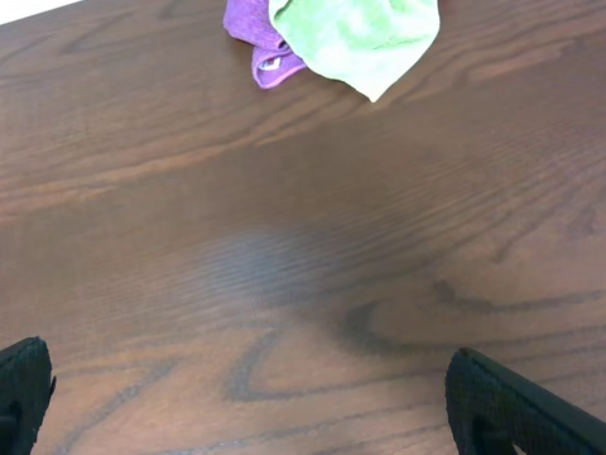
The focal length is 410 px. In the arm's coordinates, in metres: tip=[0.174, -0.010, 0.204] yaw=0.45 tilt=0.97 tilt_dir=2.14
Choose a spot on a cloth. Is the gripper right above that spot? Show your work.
Cloth: pixel (360, 39)
Spot straight below the gripper: (300, 434)
Offset right in the image: about 0.084 m
Offset up in the image: about 0.359 m
Image right, in the arm's axes = (cos(yaw), sin(yaw)) = (cos(0.45), sin(0.45)) = (0.900, 0.435)
Image up, in the arm's axes = (-sin(yaw), cos(yaw)) = (-0.435, 0.900)
Move = offset right * image right + offset up * image up = 0.084 * (0.900, 0.435) + 0.359 * (-0.435, 0.900) = (-0.081, 0.360) m
Goal = tip + move = (0.174, -0.010) + (-0.081, 0.360) = (0.093, 0.350) m
Distance to move = sqrt((-0.081)^2 + 0.360^2) = 0.369 m
Lined up (within 0.02 m)? 0.369 >= 0.02, so no
